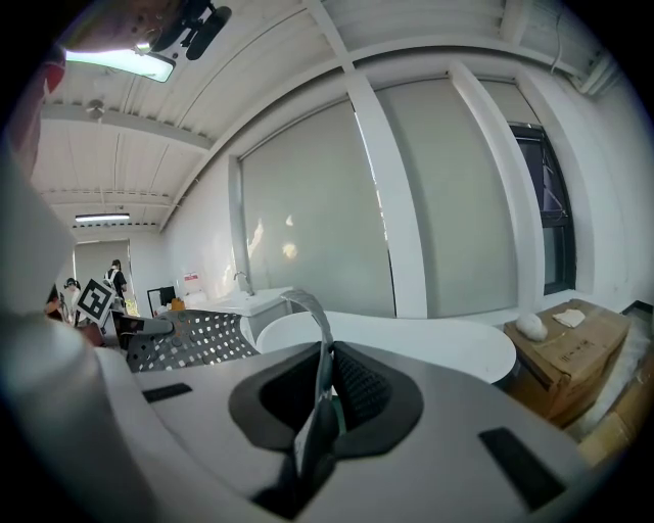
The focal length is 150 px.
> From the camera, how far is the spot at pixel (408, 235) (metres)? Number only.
0.933
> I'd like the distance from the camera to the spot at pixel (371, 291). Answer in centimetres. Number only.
122.6
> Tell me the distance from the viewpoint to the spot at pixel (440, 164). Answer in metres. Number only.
0.873
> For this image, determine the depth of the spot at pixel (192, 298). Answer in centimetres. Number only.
188.3
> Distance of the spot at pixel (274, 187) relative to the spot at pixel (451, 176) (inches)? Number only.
63.6
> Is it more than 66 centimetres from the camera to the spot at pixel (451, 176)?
yes
